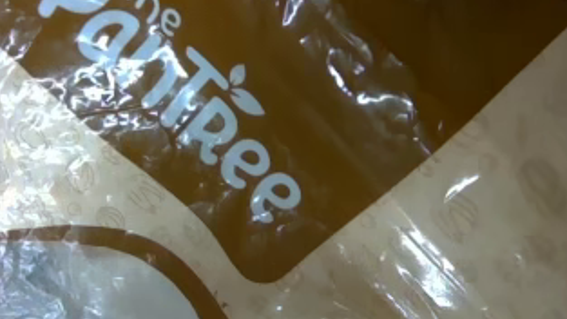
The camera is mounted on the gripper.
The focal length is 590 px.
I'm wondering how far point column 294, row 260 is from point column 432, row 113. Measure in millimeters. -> 33 mm
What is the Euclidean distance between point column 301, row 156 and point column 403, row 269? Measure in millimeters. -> 24 mm
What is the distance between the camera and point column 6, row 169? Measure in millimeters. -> 107 mm
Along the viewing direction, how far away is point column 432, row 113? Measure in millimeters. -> 88 mm
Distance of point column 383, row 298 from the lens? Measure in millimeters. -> 95 mm
